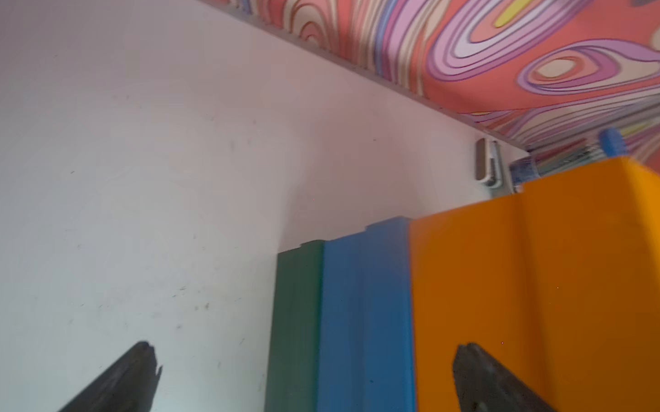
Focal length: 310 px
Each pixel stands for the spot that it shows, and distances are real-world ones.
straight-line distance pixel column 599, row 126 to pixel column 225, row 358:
96.1 cm
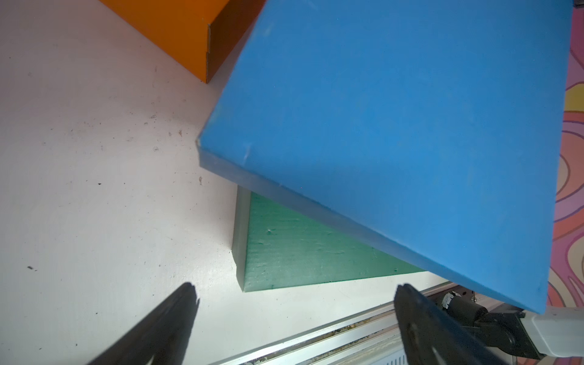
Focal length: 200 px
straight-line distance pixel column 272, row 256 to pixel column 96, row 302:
21.7 cm
